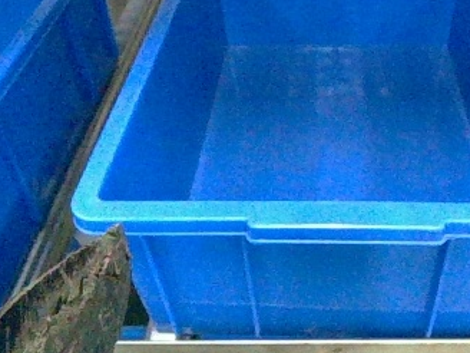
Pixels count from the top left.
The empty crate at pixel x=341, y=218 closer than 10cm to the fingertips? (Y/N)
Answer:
N
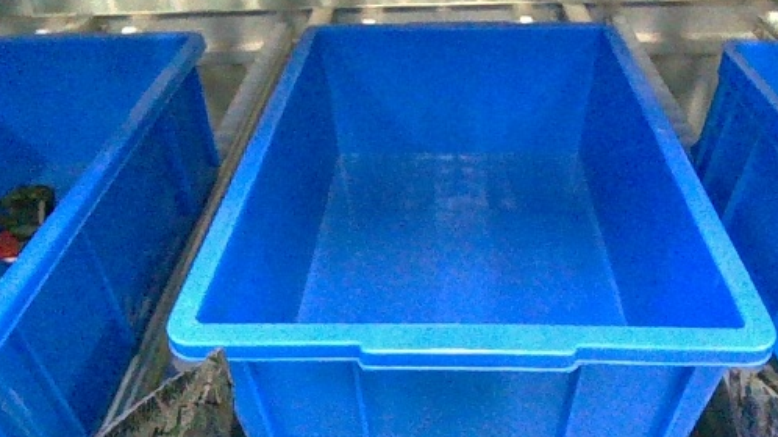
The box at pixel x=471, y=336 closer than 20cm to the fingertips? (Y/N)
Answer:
N
